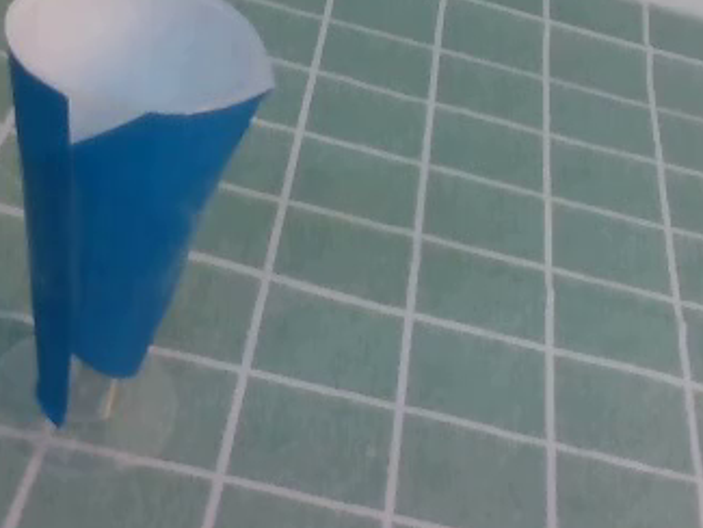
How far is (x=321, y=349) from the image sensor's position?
422 millimetres

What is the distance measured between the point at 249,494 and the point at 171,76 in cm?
12.5

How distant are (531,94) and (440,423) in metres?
0.197

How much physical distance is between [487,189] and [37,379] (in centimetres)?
20.6

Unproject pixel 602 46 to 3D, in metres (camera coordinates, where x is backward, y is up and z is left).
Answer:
(-0.602, 0.102, -0.117)

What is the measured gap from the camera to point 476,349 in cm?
44.2

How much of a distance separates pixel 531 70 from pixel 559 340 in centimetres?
16.2

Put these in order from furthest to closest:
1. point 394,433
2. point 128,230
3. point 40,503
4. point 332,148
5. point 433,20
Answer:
point 433,20 → point 332,148 → point 394,433 → point 40,503 → point 128,230

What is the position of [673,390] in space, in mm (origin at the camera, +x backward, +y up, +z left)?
(-455, -44, -112)

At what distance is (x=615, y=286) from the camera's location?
485 millimetres

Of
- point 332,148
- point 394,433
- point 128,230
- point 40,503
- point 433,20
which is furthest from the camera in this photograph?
point 433,20

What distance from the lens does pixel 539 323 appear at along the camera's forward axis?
459 mm

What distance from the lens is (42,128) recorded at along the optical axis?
293 millimetres

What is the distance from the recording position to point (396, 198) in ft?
1.592

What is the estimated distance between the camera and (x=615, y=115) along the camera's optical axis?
564 mm

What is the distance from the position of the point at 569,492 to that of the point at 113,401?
143 mm

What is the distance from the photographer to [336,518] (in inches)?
14.89

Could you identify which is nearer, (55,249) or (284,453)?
(55,249)

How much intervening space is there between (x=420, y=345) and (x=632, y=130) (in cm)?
18.0

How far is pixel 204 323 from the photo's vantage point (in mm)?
416

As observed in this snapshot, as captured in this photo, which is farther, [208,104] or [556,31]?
[556,31]

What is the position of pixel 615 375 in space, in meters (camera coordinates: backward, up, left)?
(-0.451, -0.038, -0.091)

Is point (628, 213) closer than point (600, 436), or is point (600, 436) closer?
point (600, 436)
